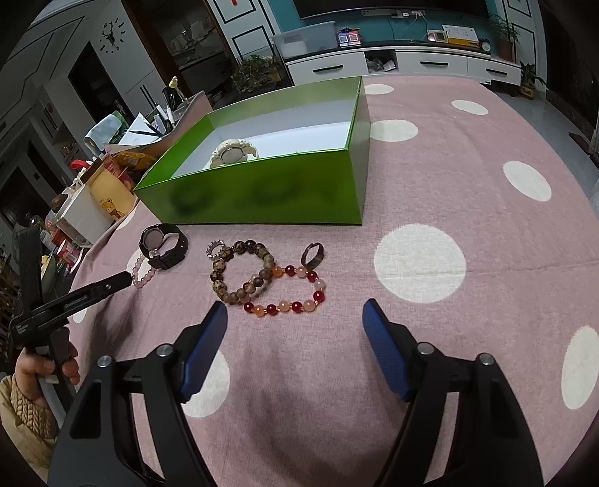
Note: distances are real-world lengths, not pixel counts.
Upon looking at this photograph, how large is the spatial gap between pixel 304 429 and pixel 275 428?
19mm

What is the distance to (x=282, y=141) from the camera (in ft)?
1.057

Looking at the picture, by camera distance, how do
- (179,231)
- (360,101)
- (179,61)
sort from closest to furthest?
(360,101) < (179,231) < (179,61)

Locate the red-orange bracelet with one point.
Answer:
(288, 290)

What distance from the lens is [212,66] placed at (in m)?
2.582

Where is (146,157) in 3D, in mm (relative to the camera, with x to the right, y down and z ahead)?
(-360, -205, 440)

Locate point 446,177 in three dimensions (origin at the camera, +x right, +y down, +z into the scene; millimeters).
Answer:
(150, -66, 189)

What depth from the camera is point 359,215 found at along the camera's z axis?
0.179 metres

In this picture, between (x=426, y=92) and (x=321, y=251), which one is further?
(x=426, y=92)

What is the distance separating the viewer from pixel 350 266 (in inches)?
6.68

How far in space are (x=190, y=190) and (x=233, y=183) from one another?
59mm

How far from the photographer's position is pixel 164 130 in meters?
0.446

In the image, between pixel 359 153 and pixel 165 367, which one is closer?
pixel 165 367

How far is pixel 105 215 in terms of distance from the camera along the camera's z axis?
0.391m

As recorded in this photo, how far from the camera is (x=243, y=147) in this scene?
0.921 feet

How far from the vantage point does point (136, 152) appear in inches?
16.50

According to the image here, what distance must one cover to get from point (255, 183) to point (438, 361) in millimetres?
171

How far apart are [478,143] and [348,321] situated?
10.71 inches
